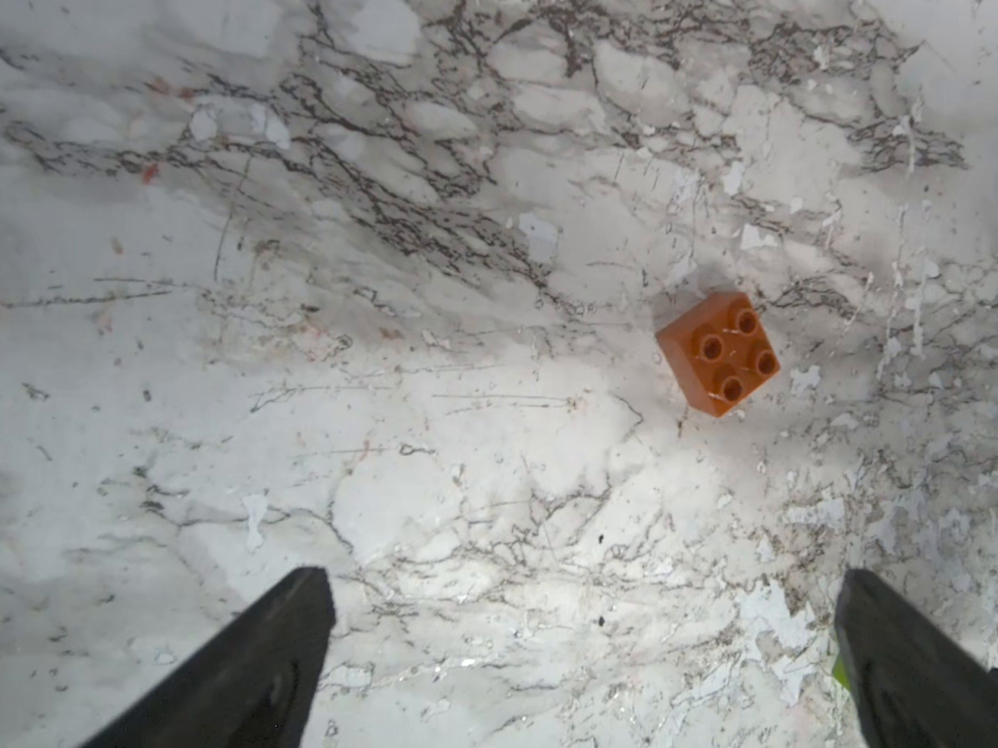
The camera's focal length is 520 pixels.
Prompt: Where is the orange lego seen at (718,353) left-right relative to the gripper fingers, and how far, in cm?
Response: From here, 4.9 cm to the right.

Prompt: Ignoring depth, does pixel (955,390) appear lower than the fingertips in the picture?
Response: No.

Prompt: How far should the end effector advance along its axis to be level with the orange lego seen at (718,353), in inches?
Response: About 3.5 in, forward only.

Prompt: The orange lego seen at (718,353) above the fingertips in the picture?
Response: Yes.

